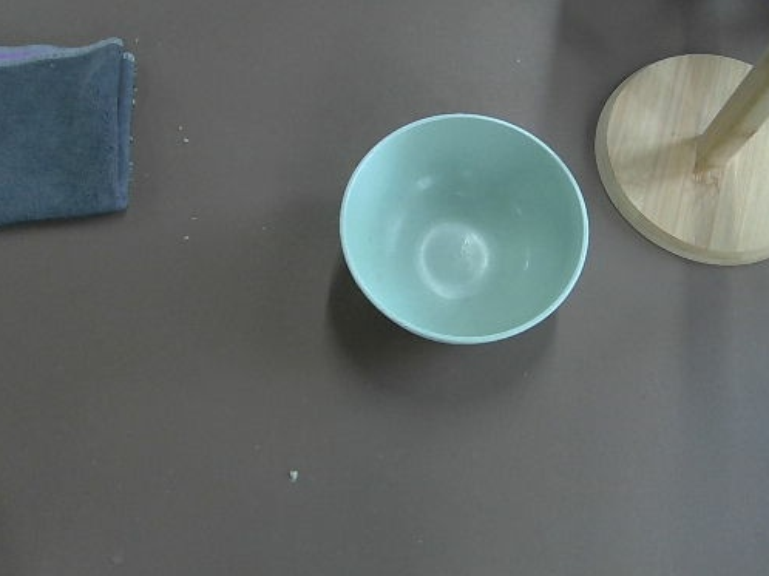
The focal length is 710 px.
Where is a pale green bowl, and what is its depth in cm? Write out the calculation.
Position in the image: (464, 226)
Edge pixels: (379, 144), (549, 313)
Apparent span = √((549 − 379)² + (313 − 144)²) = 240 px
True span ≈ 13.2 cm
Depth = focal length × true span / apparent span = 710 × 13.2 / 240 = 39.0 cm
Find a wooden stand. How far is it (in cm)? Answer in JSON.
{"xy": [711, 156], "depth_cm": 44.4}
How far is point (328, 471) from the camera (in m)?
0.39
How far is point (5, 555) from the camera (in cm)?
36.6
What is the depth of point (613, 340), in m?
0.42
